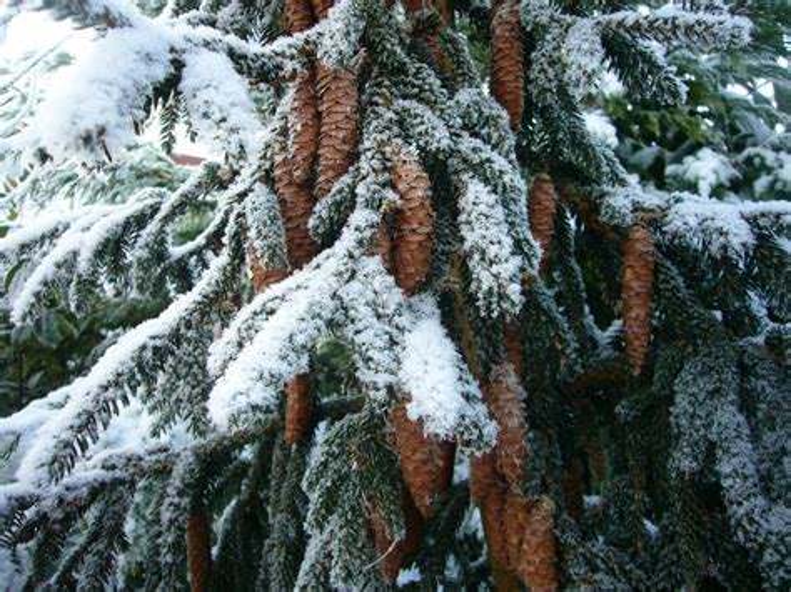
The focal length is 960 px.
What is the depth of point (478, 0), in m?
0.882
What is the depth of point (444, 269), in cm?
67.6
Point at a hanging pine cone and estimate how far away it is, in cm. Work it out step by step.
Position in the image: (638, 292)
Endpoints: (638, 372), (639, 224)
Size in pixels = sqrt((639 - 638)^2 + (372 - 224)^2) = 148 px
Actual size ≈ 12.0 cm
Distance from the camera = focal length * actual size / size in pixels = 960 * 12.0 / 148 = 77.8 cm
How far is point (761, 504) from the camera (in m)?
0.701
